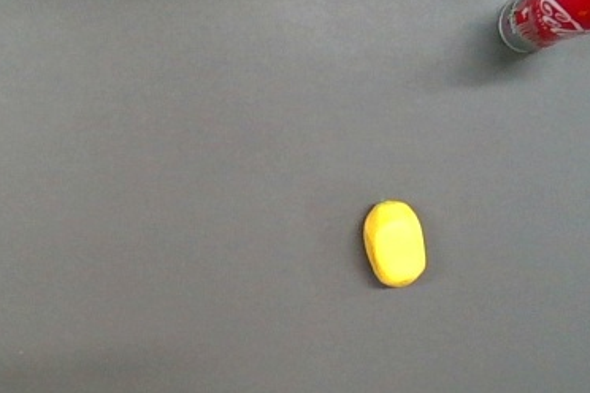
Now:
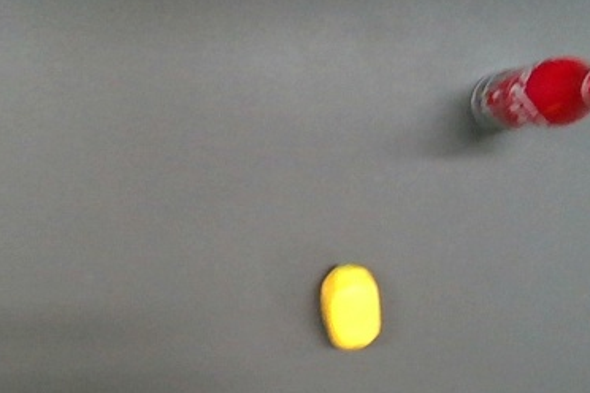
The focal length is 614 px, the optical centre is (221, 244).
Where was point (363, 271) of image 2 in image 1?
[404, 207]
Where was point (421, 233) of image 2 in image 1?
[459, 164]
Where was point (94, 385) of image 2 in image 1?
[144, 346]
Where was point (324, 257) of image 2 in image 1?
[364, 195]
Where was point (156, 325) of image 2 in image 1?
[201, 280]
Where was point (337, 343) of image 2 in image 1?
[383, 280]
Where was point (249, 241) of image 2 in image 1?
[287, 187]
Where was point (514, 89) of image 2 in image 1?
out of view
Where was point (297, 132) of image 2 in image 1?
[326, 73]
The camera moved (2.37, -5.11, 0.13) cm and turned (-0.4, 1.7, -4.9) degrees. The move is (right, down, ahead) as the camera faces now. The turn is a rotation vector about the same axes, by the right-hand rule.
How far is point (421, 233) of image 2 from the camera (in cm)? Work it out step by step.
Same point in image 1: (459, 164)
Lens distortion: small
Corrected for the turn = (459, 164) rotated by (0.4, -1.7, 4.9) degrees = (445, 180)
Parallax in y = 180 - 233 = -53 px
Pixels from centre = 180 - 244 = -64 px
Depth = (focal length * move down - pixels from centre * move ahead) / parallax = (614 * (-5.11) - (-64) * 0.13) / (-53) = (-3137.54 - (-8.32)) / (-53) = -3129.22 / (-53) = 59.0 cm
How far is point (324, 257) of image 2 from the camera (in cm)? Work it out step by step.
Same point in image 1: (364, 195)
Lens distortion: small
Corrected for the turn = (364, 195) rotated by (0.4, -1.7, 4.9) degrees = (349, 203)
Parallax in y = 203 - 257 = -54 px
Pixels from centre = 203 - 244 = -41 px
Depth = (focal length * move down - pixels from centre * move ahead) / parallax = (614 * (-5.11) - (-41) * 0.13) / (-54) = (-3137.54 - (-5.33)) / (-54) = -3132.21 / (-54) = 58.0 cm
